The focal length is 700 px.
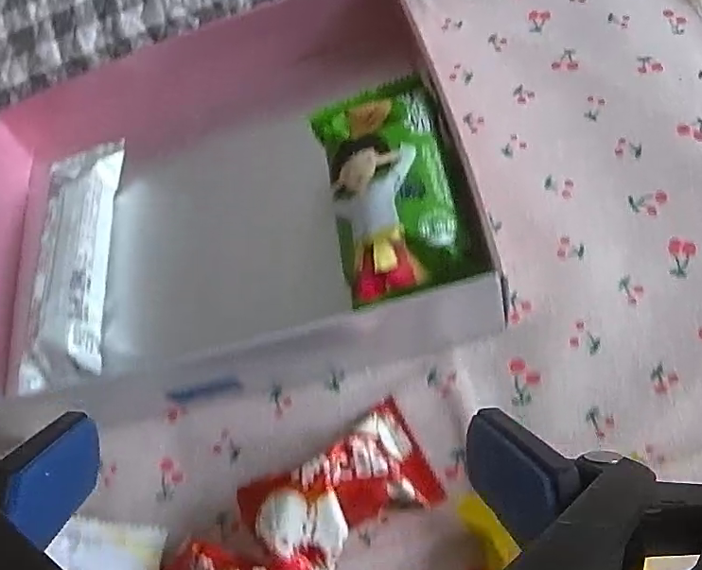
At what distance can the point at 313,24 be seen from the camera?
36.1 centimetres

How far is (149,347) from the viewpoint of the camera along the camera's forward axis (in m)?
0.318

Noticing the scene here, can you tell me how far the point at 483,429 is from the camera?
12.5 cm

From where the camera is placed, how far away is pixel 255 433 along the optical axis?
285 mm

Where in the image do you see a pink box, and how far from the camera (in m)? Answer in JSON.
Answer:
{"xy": [189, 72], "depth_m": 0.374}

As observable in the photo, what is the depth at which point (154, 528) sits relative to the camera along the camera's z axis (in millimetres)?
270

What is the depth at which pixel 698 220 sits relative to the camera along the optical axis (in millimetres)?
275

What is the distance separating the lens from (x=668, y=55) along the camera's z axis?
1.043 feet

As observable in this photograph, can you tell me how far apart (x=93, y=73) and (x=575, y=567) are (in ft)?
1.208

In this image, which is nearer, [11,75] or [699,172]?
[699,172]

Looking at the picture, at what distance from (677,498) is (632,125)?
259 mm

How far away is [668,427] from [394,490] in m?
0.104

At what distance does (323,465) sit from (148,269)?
15.5cm

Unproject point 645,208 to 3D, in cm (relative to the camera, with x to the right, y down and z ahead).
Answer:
(12.8, -3.2, 28.5)

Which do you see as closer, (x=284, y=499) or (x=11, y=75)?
(x=284, y=499)

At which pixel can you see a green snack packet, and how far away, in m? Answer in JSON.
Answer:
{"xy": [393, 190], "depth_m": 0.268}

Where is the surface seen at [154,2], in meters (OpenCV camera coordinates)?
(-0.113, -0.165, 0.378)

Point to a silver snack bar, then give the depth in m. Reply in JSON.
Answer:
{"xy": [76, 261], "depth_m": 0.317}

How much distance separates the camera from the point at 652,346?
10.12 inches
